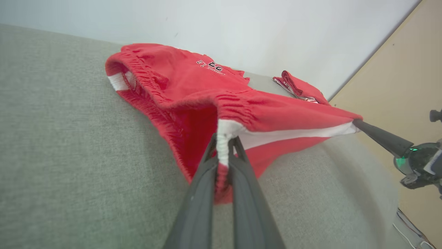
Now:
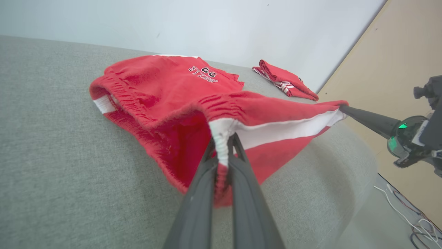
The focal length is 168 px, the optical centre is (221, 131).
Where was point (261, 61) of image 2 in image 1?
[284, 71]
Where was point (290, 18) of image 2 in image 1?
[313, 27]
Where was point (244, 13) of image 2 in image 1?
[267, 19]
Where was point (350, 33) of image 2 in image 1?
[367, 47]
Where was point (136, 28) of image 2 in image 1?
[154, 25]
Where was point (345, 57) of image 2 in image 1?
[359, 71]
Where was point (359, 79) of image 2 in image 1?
[372, 95]
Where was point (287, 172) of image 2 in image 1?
[331, 214]
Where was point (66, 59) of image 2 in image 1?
[77, 60]
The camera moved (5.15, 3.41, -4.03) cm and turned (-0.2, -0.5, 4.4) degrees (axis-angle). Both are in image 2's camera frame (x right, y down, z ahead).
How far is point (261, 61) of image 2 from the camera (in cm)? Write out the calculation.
Same point in image 1: (284, 71)
Lens distortion: small
Without the rotation = (284, 71) rotated by (0.2, 0.5, -4.4) degrees = (281, 65)
Disparity in x = 281 - 261 = 20 px
Pixels from centre = 281 - 221 = 60 px
Depth = (focal length × move right - pixels from centre × move ahead) / disparity = (168 × 5.15 - 60 × (-4.03)) / 20 = (865.2 - (-241.8)) / 20 = 1107 / 20 = 55.4 cm
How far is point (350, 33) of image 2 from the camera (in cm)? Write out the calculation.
Same point in image 1: (367, 47)
Lens distortion: too large to triangulate
Depth by eye ≈ 100.3 cm
